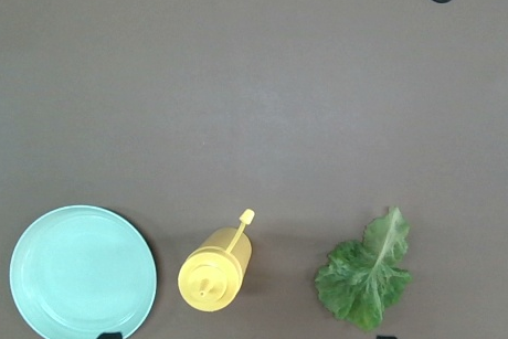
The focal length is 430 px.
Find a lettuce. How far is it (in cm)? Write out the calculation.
Position in the image: (367, 279)
Endpoints: (333, 316), (405, 222)
Size in the image = sqrt((405 - 333)^2 + (316 - 222)^2) = 118 px
Real size ≈ 16.1 cm
Distance = focal length * real size / size in the image = 430 * 16.1 / 118 = 58.7 cm
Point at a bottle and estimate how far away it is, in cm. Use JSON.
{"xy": [215, 272], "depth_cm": 41.8}
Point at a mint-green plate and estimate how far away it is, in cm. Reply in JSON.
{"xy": [83, 276], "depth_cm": 58.8}
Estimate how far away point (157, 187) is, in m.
0.586
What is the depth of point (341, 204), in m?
0.587
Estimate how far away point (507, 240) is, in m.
0.589
